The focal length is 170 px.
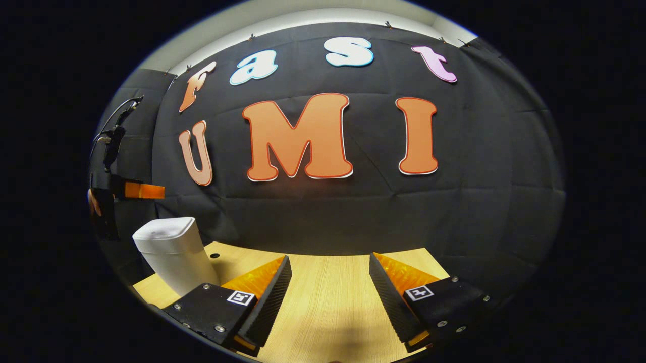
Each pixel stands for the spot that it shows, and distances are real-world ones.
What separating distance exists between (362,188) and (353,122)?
25.0 cm

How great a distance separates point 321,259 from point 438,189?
56.4 cm

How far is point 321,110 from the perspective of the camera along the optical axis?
469 mm

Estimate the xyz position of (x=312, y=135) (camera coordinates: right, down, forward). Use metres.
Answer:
(-0.036, -0.182, 0.491)

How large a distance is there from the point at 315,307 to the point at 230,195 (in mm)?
552

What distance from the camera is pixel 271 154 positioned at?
1.704ft

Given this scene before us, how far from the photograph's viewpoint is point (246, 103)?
19.09 inches

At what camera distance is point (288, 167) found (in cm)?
52.5

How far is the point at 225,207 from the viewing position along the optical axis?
59.8cm

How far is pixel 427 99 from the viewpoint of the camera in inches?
16.68

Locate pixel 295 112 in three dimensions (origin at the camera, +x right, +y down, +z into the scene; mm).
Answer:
(-91, -277, 480)

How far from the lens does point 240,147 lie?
1.727ft

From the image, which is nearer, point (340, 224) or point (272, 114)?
point (272, 114)

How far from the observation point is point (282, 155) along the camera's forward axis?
0.515 metres

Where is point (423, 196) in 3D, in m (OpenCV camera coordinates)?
(0.372, 0.046, 0.518)

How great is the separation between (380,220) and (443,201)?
284 mm

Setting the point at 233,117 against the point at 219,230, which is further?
the point at 219,230

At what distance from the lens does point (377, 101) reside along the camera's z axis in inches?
17.75

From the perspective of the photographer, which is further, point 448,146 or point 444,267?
point 444,267

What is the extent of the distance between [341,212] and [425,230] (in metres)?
0.378

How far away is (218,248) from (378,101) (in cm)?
99.3
